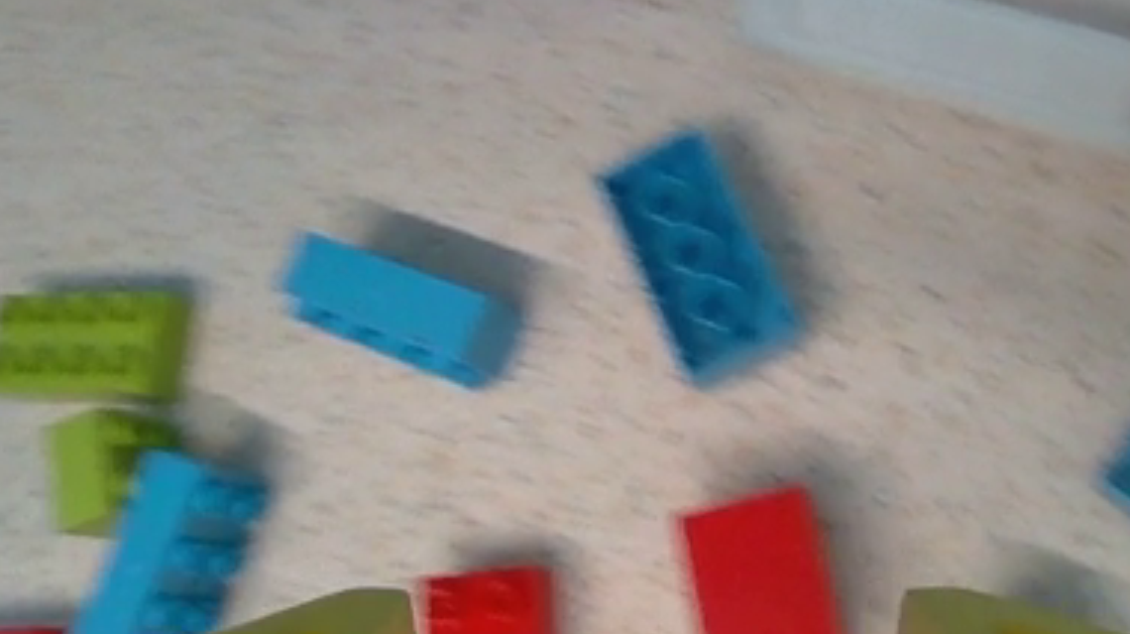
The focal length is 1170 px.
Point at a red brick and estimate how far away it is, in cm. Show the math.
Position in the image: (756, 584)
Endpoints: (696, 607), (832, 575)
Apparent span = sqrt((832 - 696)**2 + (607 - 575)**2) = 140 px
Actual span ~ 3.2 cm
Distance = focal length * actual span / apparent span = 1170 * 3.2 / 140 = 26.7 cm
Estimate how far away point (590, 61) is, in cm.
35.9
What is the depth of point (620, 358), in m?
0.325
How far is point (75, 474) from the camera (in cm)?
32.6
